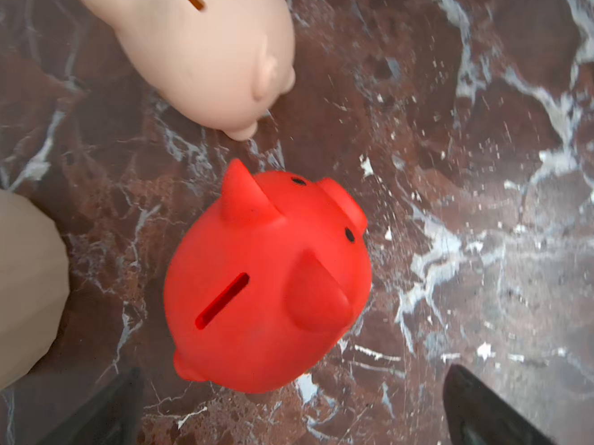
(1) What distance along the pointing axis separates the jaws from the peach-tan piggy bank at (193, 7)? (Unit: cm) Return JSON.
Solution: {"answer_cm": 11.9}
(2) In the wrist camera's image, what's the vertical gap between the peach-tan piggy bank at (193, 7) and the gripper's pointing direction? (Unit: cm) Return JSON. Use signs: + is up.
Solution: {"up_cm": 10.5}
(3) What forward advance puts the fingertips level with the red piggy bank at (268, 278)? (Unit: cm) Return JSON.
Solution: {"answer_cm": 4.0}
